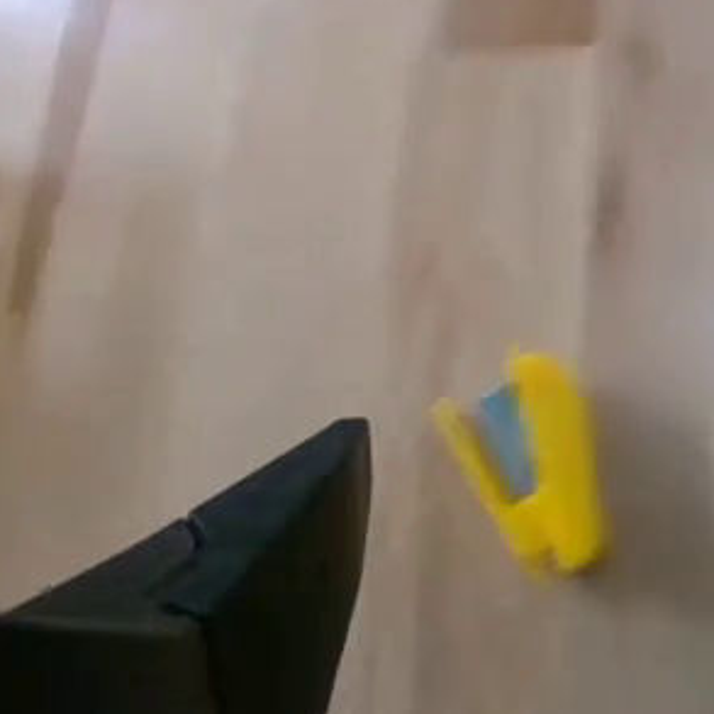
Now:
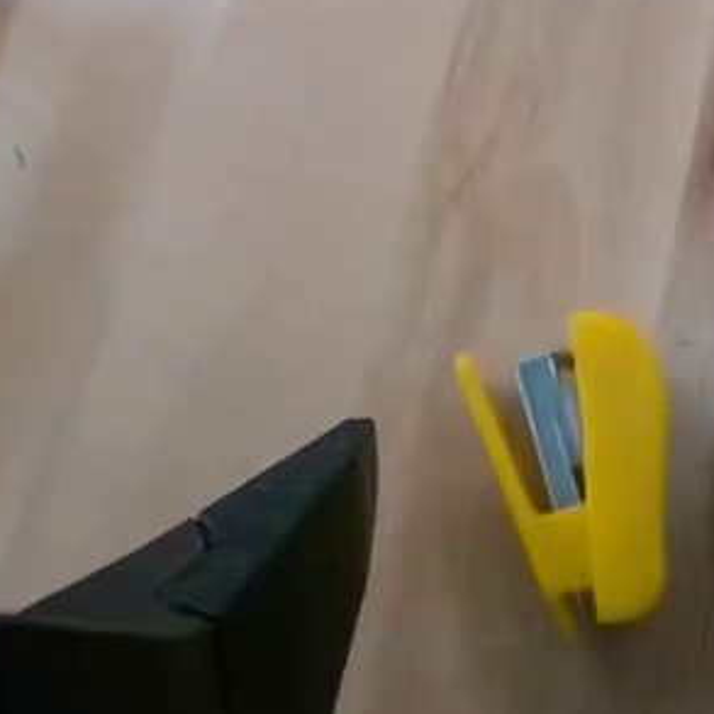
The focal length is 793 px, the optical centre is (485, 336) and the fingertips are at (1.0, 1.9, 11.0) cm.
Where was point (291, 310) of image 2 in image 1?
[308, 386]
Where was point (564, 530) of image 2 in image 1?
[526, 514]
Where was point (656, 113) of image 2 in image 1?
[557, 190]
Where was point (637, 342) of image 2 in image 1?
[562, 370]
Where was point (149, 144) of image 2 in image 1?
[182, 280]
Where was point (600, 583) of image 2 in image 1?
[558, 547]
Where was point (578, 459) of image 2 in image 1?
[530, 461]
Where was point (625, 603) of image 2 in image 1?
[577, 558]
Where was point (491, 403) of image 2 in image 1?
[465, 429]
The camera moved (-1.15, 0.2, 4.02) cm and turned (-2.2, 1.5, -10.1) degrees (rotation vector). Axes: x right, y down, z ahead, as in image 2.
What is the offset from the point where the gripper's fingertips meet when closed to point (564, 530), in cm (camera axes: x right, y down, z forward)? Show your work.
In image 1: (526, 514)
Lens distortion: small
Corrected for the turn = (526, 514) rotated by (2.2, -1.5, 10.1) degrees = (476, 485)
Parallax in x = 476 - 564 = -88 px
Pixels from centre = 476 - 485 = -9 px
Depth = (focal length * move right - pixels from centre * move ahead) / parallax = (793 * (-1.15) - (-9) * 4.02) / (-88) = (-911.95 - (-36.18)) / (-88) = -875.77 / (-88) = 10.0 cm
Right of the camera = (x - centre x) * depth / focal length = (564 - 485) * 10.0 / 793 = 1.0 cm
Down from the camera = (y - centre y) * depth / focal length = (530 - 336) * 10.0 / 793 = 2.4 cm
Offset = (right, down, depth) - fingertips = (1.0, 2.4, 10.0) - (1.0, 1.9, 11.0) = (0.0, 0.5, -1.0) cm
Would the fingertips close on that exact spot? yes
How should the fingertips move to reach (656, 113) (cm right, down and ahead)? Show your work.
In image 1: (557, 190)
Lens distortion: small
Corrected for the turn = (557, 190) rotated by (2.2, -1.5, 10.1) degrees = (564, 172)
Parallax in x = 564 - 656 = -92 px
Pixels from centre = 564 - 485 = 79 px
Depth = (focal length * move right - pixels from centre * move ahead) / parallax = (793 * (-1.15) - 79 * 4.02) / (-92) = (-911.95 - 317.58) / (-92) = -1229.53 / (-92) = 13.4 cm
Right of the camera = (x - centre x) * depth / focal length = (656 - 485) * 13.4 / 793 = 2.9 cm
Down from the camera = (y - centre y) * depth / focal length = (113 - 336) * 13.4 / 793 = -3.8 cm
Offset = (right, down, depth) - fingertips = (2.9, -3.8, 13.4) - (1.0, 1.9, 11.0) = (1.9, -5.7, 2.4) cm
Would the fingertips close on that exact spot? no
